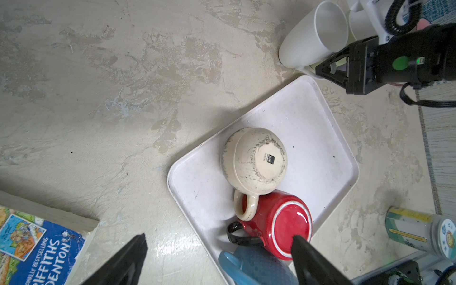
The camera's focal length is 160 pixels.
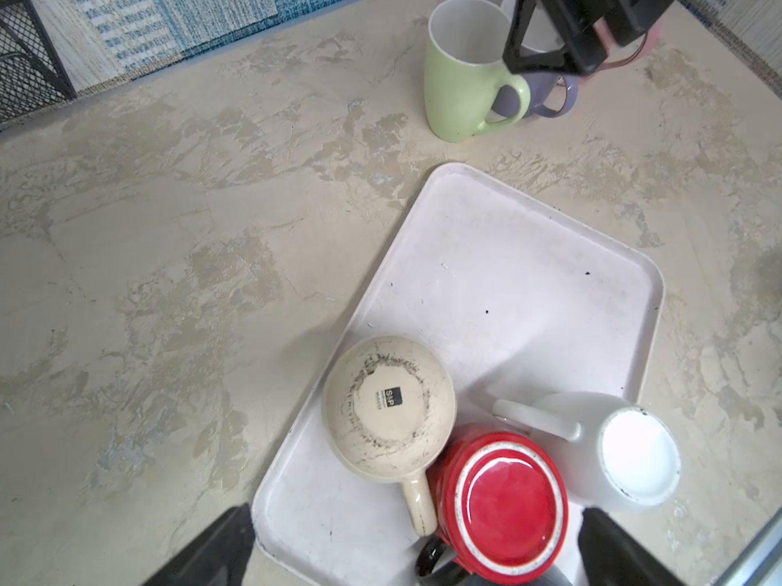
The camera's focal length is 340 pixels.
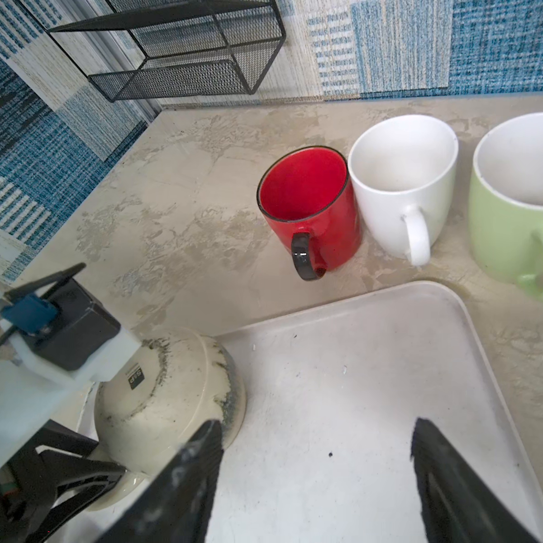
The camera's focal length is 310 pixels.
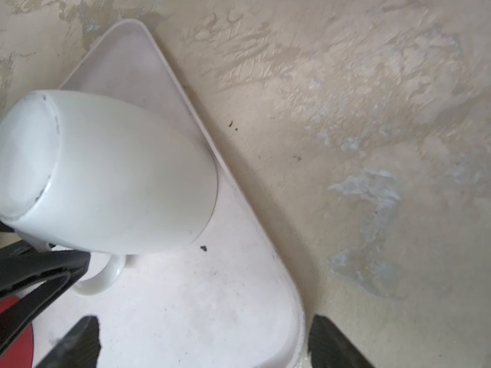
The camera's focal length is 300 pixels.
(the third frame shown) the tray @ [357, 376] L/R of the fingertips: right
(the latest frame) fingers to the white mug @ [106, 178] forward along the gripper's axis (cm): 4.7
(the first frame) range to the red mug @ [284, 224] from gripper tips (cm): 17.0
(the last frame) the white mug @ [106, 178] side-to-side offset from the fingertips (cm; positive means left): 3.9
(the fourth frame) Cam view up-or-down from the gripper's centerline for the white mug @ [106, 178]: up
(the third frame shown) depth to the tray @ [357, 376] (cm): 25.8
